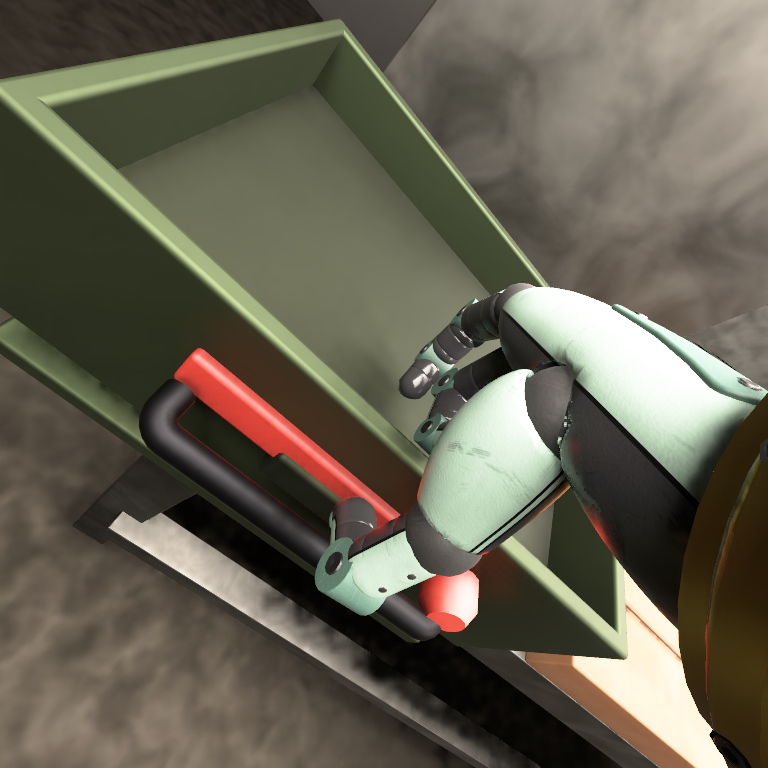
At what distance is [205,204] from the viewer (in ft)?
0.504

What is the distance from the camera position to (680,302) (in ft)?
0.982

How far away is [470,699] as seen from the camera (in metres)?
1.130

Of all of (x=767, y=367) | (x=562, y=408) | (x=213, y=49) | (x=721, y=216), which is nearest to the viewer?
(x=562, y=408)

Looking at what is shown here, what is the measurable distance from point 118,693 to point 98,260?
86.3 centimetres

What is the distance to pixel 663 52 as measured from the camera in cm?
21.9

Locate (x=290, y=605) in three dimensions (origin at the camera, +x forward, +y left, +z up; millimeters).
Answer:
(637, 142, -336)

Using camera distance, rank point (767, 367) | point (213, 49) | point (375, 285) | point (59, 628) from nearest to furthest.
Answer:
point (213, 49) < point (375, 285) < point (59, 628) < point (767, 367)

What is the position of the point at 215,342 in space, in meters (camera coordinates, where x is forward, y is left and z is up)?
(0.118, 0.048, 0.012)

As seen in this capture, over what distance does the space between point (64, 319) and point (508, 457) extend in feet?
0.481

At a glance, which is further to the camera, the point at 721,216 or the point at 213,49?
the point at 721,216

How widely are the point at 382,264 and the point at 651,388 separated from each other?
6.48 inches

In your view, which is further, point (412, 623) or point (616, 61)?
point (616, 61)

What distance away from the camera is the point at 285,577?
3.046ft

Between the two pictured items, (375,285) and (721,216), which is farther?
(721,216)

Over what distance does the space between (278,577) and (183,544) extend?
1.323ft

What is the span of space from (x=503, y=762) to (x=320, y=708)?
1.211ft

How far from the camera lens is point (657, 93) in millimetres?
231

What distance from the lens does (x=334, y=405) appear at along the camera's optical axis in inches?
4.68

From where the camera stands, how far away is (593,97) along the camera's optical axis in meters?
0.241

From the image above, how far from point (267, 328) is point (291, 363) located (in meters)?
0.011

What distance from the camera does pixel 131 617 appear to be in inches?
28.76

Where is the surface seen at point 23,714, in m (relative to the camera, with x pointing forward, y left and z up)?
(0.611, 0.525, -0.481)
